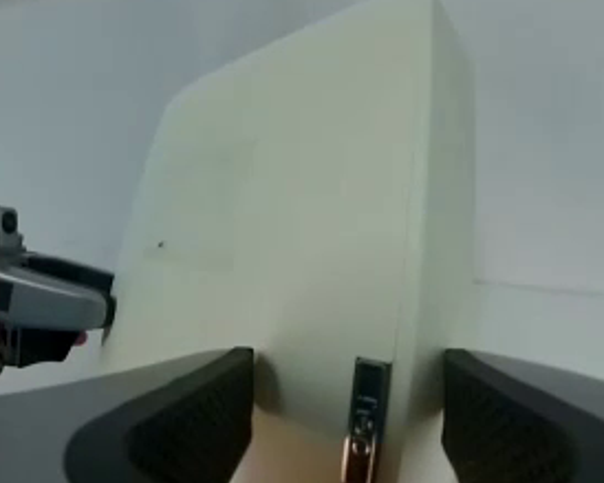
Need depth of the point at (415,102) from the camera. In millimetres, please.

100

Camera-to-point at (587,261) range? In millimetres, please.

340

How far from the camera would you say the point at (433,393) is? In millimetres, please.

101

How far into the scene is the point at (580,303), counting from the camera? In millimetres, please.

357

So how far away from us is the point at (159,400) in this picture? In millimetres, please.

76

Can you tell me which is farther away, the point at (71,67) or the point at (274,444)?

point at (71,67)

how far away is the point at (580,303) from the point at (274,444)
In millimetres, please.

445

What distance is there between the point at (587,261) and the point at (415,102)? In millimetres, please.

410

